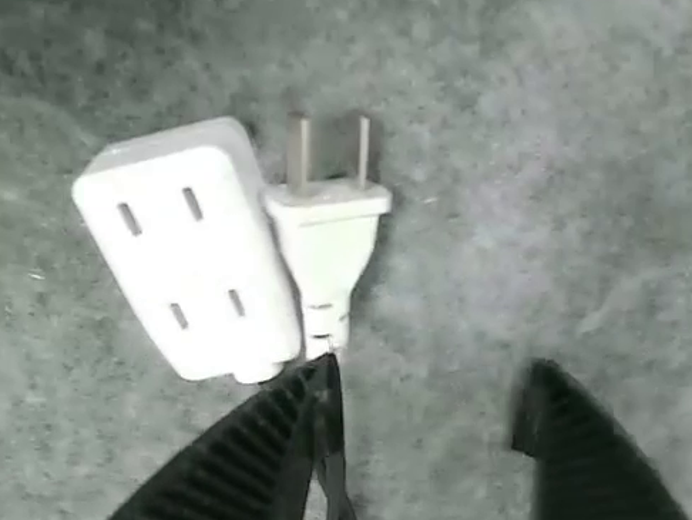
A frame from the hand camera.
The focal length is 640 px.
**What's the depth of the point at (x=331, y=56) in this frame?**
I'd say 133 millimetres.

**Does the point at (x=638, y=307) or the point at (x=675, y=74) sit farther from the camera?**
I'd go with the point at (x=638, y=307).

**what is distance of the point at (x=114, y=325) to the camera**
Roughly 159 millimetres.

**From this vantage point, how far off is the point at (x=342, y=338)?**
It's about 150 millimetres away.

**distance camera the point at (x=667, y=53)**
Approximately 132 millimetres.

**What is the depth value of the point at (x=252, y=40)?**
Somewhere near 132 millimetres.

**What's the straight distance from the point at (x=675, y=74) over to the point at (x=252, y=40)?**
Roughly 88 millimetres in a straight line.

